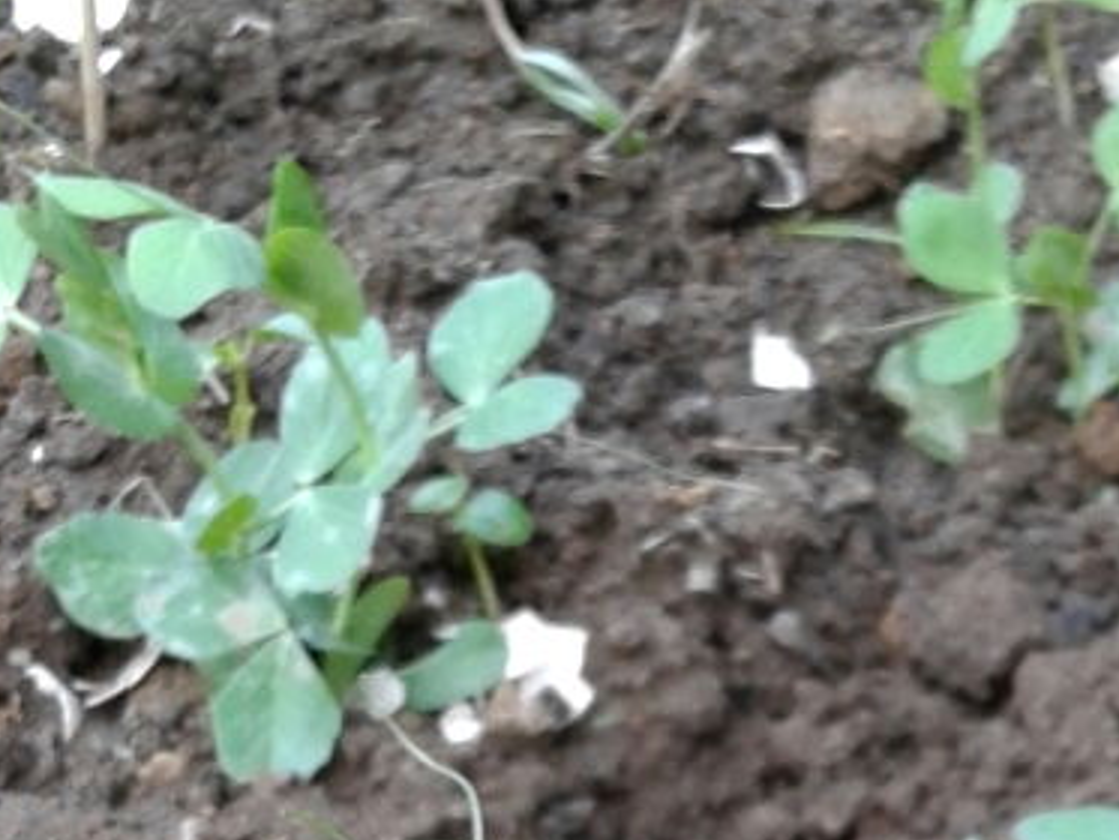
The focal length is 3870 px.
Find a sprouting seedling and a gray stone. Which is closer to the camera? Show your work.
Sprouting seedling: pixel (250, 487), depth ≈ 61.2 cm
Gray stone: pixel (868, 133), depth ≈ 68.7 cm
Comparison: 61.2 < 68.7
Closer to the camera: sprouting seedling
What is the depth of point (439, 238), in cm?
66.0
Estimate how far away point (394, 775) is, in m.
0.609
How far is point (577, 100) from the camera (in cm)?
68.2
